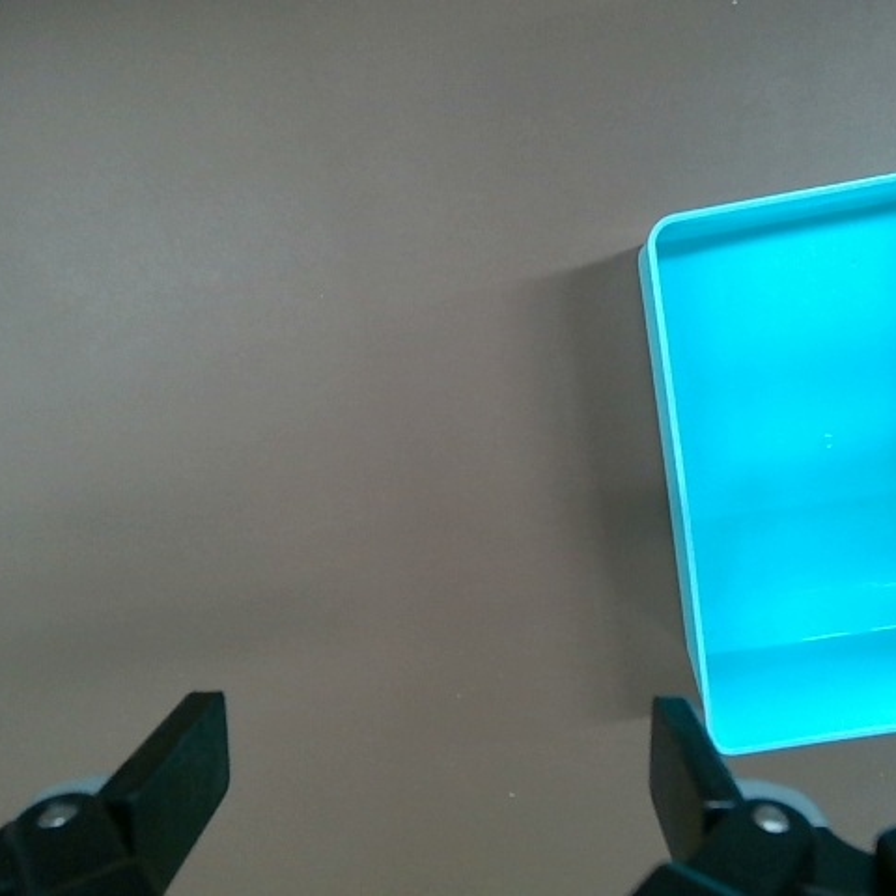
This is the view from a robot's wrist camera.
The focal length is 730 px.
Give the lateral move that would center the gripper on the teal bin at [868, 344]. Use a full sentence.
The left/right gap between the gripper fingers and the teal bin measures 0.264 m to the right.
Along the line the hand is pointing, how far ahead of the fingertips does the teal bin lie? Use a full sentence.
The along-axis distance from the fingertips to the teal bin works out to 0.325 m.
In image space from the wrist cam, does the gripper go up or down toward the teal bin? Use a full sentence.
Aiming the end effector at the teal bin requires, in the camera image, a move up.
